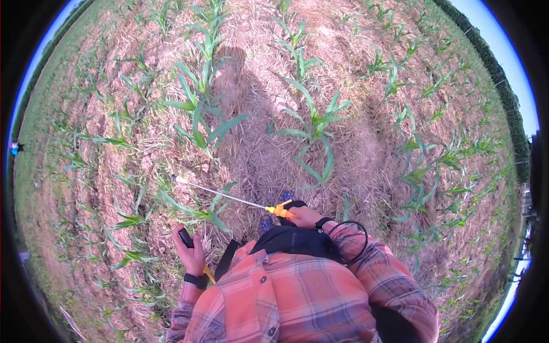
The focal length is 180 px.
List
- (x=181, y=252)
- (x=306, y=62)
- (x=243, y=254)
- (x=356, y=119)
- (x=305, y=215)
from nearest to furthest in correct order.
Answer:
1. (x=181, y=252)
2. (x=243, y=254)
3. (x=305, y=215)
4. (x=306, y=62)
5. (x=356, y=119)

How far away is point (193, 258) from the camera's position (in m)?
0.351

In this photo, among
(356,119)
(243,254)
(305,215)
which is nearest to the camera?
(243,254)

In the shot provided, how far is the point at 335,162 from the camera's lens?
1217 millimetres

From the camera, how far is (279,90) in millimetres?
1302

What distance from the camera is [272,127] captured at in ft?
4.148

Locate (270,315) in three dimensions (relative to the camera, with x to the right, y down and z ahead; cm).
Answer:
(-0.6, 16.1, 15.5)

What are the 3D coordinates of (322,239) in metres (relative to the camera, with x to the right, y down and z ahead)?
(0.107, 0.147, 0.375)

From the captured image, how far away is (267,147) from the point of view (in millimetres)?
1248

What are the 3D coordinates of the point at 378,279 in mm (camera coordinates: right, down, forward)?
(170, 172, 216)

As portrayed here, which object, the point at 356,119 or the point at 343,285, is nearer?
the point at 343,285

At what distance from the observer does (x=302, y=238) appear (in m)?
0.369

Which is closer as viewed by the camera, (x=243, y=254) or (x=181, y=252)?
(x=181, y=252)

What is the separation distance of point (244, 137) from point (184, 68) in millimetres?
735

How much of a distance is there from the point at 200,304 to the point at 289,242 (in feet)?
0.757

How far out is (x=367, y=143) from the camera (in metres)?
1.248

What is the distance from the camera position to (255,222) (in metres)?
1.170

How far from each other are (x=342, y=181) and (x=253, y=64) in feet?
4.064

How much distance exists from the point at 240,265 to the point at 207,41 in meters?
1.497

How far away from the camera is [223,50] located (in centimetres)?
120.5

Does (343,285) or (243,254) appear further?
(243,254)

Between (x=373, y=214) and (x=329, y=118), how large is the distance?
2.579 ft

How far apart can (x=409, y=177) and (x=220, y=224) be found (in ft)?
4.731
